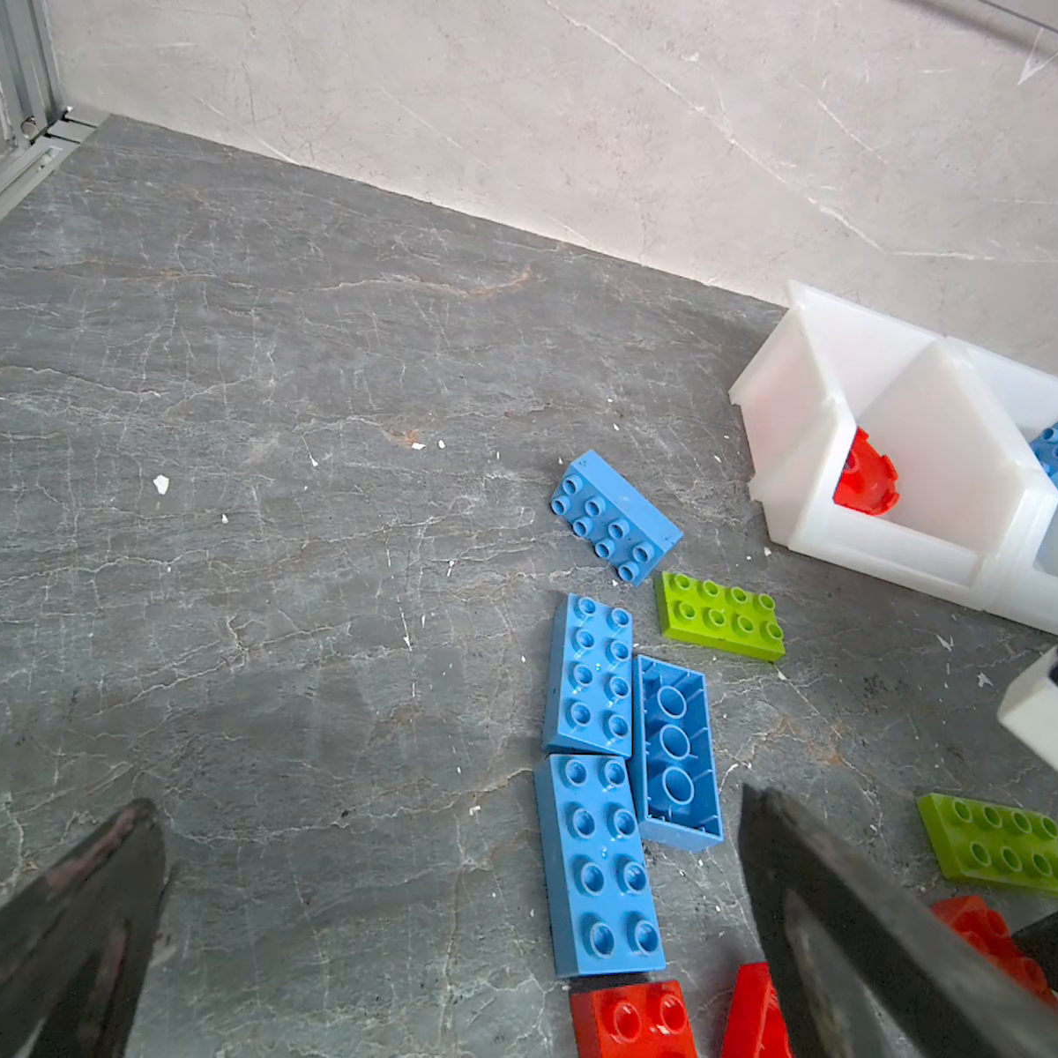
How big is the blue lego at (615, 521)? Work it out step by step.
Actual size: about 6.3 cm
Edges: (564, 474), (659, 561)
Size in pixels = sqrt((659 - 564)^2 + (561 - 474)^2) = 129 px
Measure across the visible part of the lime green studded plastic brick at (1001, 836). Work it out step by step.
Actual size: about 3.6 cm
Edges: (994, 883), (1006, 807)
Size in pixels = sqrt((1006 - 994)^2 + (883 - 807)^2) = 77 px
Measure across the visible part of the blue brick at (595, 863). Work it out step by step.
Actual size: about 3.5 cm
Edges: (546, 869), (643, 858)
Size in pixels = sqrt((643 - 546)^2 + (869 - 858)^2) = 98 px
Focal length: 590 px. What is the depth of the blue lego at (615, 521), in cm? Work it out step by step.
Depth = focal length * actual size / size in pixels = 590 * 6.3 / 129 = 28.8 cm
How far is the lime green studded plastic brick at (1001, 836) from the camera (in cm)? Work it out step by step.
Depth = focal length * actual size / size in pixels = 590 * 3.6 / 77 = 27.6 cm
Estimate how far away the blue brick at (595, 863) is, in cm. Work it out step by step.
Depth = focal length * actual size / size in pixels = 590 * 3.5 / 98 = 21.1 cm
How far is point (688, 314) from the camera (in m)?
0.500
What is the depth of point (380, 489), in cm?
30.7
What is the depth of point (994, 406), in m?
0.364
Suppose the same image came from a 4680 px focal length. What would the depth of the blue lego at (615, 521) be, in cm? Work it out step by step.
Depth = focal length * actual size / size in pixels = 4680 * 6.3 / 129 = 228.6 cm
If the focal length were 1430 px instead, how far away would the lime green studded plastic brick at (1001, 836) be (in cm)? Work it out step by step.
Depth = focal length * actual size / size in pixels = 1430 * 3.6 / 77 = 66.9 cm
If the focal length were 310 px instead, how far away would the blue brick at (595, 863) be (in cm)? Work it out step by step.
Depth = focal length * actual size / size in pixels = 310 * 3.5 / 98 = 11.1 cm
